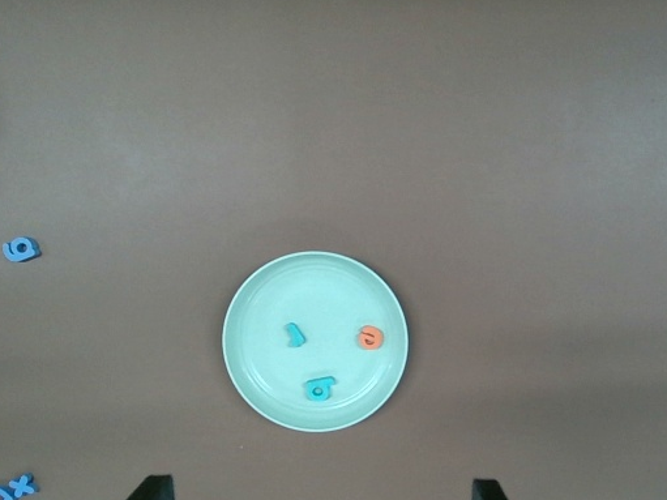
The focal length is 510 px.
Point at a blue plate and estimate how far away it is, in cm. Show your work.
Position in the image: (315, 327)
Endpoints: (223, 342), (407, 342)
Apparent size = 407 - 223 = 184 px
Real size ≈ 19.9 cm
Depth = focal length × real size / apparent size = 510 × 19.9 / 184 = 55.2 cm
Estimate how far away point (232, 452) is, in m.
0.589
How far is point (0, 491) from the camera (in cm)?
59.2
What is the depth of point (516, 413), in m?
0.578
